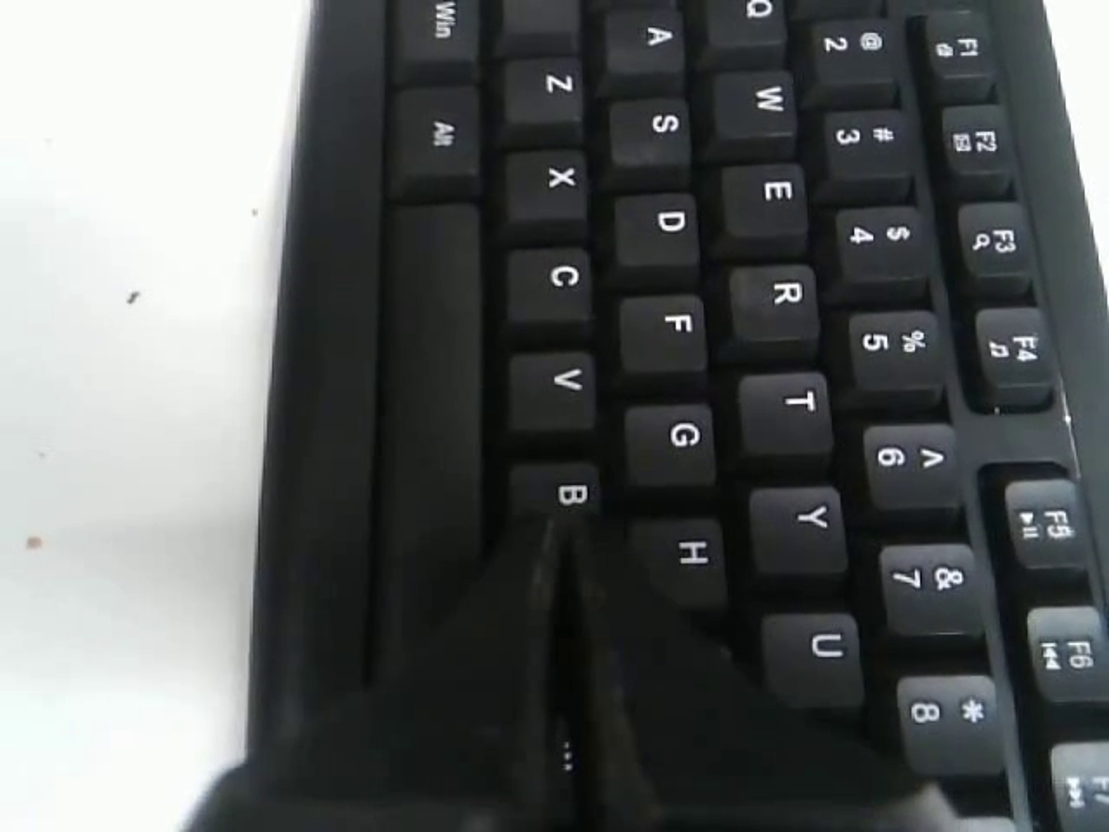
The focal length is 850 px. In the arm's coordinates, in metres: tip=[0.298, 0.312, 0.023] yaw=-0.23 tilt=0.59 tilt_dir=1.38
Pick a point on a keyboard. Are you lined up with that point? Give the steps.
Keyboard: pixel (730, 278)
Spot straight below the gripper: (564, 616)
Gap right in the picture ≈ 0.029 m
Gap up in the picture ≈ 0.057 m
Picture right, in the arm's axes = (cos(yaw), sin(yaw)) = (cos(-0.23), sin(-0.23)) = (0.974, -0.228)
Picture up, in the arm's axes = (-sin(yaw), cos(yaw)) = (0.228, 0.974)
Move = gap right × picture right + gap up × picture up = 0.029 × (0.974, -0.228) + 0.057 × (0.228, 0.974) = (0.041, 0.049) m
New position = tip + move = (0.298, 0.312) + (0.041, 0.049) = (0.339, 0.361) m
Distance to move = √(0.041² + 0.049²) = 0.064 m
Lined up (within 0.02 m)? 0.064 ≥ 0.02, so no
